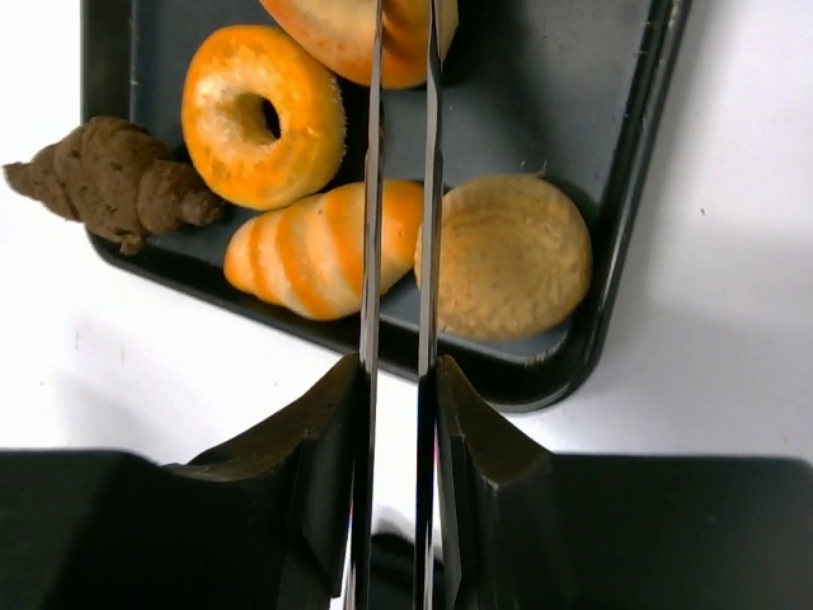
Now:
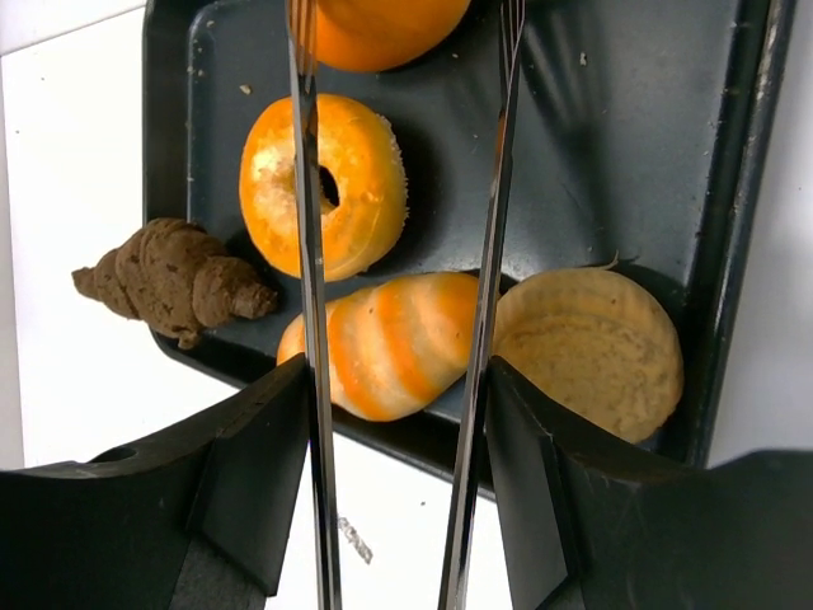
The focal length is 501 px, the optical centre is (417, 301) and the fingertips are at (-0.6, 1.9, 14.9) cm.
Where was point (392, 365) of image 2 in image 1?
[338, 262]
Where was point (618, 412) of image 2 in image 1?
[535, 298]
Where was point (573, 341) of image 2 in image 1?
[501, 233]
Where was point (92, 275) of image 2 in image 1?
[26, 170]
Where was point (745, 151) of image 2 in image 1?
[655, 73]
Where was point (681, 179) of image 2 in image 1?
[605, 102]
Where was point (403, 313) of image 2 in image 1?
[350, 214]
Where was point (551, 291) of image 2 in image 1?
[486, 191]
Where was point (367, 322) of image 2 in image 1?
[316, 222]
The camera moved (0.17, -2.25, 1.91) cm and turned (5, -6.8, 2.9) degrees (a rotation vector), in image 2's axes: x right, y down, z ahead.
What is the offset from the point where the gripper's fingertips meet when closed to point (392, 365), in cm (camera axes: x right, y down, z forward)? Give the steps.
In image 1: (338, 262)
Lens distortion: small
Without the rotation = (338, 262) rotated by (-5, 6.8, -2.9) degrees = (397, 309)
Disparity in y = 309 - 365 = -56 px
Pixels from centre = 309 - 301 = 8 px
Depth = (focal length · move down - pixels from centre · move ahead) / disparity = (501 · (-2.25) - 8 · 1.91) / (-56) = (-1127.25 - 15.28) / (-56) = -1142.53 / (-56) = 20.4 cm
Right of the camera = (x - centre x) · depth / focal length = (392 - 417) · 20.4 / 501 = -1.0 cm
Down from the camera = (y - centre y) · depth / focal length = (365 - 301) · 20.4 / 501 = 2.6 cm
From the fingertips = (right, down, depth) - fingertips = (-1.0, 2.6, 20.4) - (-0.6, 1.9, 14.9) = (-0.4, 0.7, 5.5) cm
If I closed now, would that point be between the fingertips? no
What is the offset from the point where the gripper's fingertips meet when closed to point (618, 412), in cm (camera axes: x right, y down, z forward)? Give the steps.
In image 1: (535, 298)
Lens distortion: small
Without the rotation = (535, 298) rotated by (-5, 6.8, -2.9) degrees = (601, 335)
Disparity in y = 335 - 412 = -77 px
Pixels from centre = 335 - 301 = 34 px
Depth = (focal length · move down - pixels from centre · move ahead) / disparity = (501 · (-2.25) - 34 · 1.91) / (-77) = (-1127.25 - 64.94) / (-77) = -1192.19 / (-77) = 15.5 cm
Right of the camera = (x - centre x) · depth / focal length = (618 - 417) · 15.5 / 501 = 6.2 cm
Down from the camera = (y - centre y) · depth / focal length = (412 - 301) · 15.5 / 501 = 3.4 cm
From the fingertips = (right, down, depth) - fingertips = (6.2, 3.4, 15.5) - (-0.6, 1.9, 14.9) = (6.8, 1.5, 0.6) cm
If I closed now, would that point be between the fingertips? no
